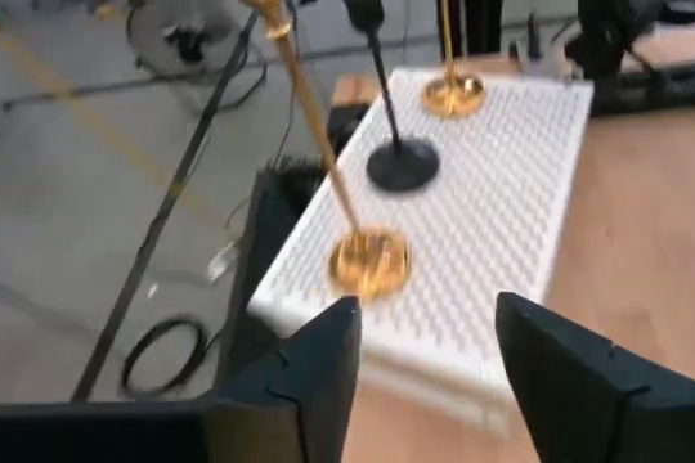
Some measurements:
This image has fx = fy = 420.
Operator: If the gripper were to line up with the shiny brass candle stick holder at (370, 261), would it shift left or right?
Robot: For the shiny brass candle stick holder at (370, 261), it's left.
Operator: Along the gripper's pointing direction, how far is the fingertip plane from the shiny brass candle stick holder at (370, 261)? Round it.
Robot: I'd say 20 cm.
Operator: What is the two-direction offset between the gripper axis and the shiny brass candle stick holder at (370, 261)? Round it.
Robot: Aligning the claw with the shiny brass candle stick holder at (370, 261) in the tool frame takes 2 cm to the left and 7 cm down.
